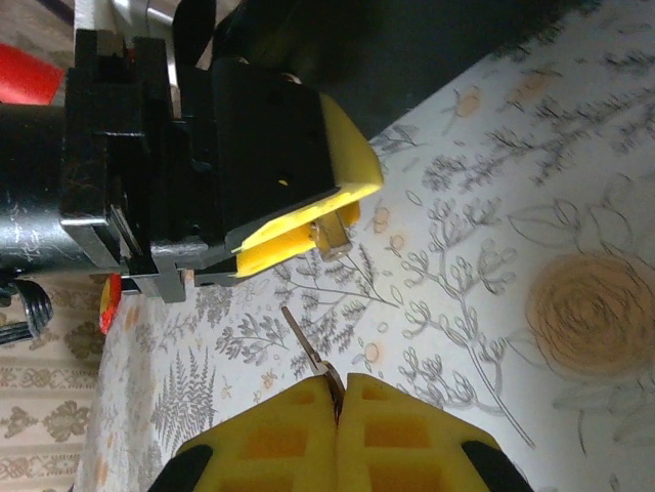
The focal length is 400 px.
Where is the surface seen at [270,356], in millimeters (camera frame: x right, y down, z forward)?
(-40, 73, 264)

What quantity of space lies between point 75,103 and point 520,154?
149mm

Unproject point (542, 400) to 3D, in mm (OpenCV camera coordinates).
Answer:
(69, 50, 129)

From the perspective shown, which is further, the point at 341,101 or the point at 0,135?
the point at 341,101

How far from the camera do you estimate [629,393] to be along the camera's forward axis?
112mm

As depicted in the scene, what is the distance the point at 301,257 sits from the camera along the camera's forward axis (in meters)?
0.261

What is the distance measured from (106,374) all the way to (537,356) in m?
0.677

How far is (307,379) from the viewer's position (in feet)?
0.288

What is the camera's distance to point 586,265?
0.128 m

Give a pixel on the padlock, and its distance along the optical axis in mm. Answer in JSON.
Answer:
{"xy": [333, 236], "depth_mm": 148}

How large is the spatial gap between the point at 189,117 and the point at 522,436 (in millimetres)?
149

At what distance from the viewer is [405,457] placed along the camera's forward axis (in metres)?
0.061

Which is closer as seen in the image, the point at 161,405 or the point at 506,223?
the point at 506,223

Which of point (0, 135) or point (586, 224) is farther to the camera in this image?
point (586, 224)

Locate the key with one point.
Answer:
[310,351]

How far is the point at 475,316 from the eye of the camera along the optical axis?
15.5cm

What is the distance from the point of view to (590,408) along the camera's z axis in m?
0.118

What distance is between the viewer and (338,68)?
6.50 inches

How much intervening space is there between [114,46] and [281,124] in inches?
1.97
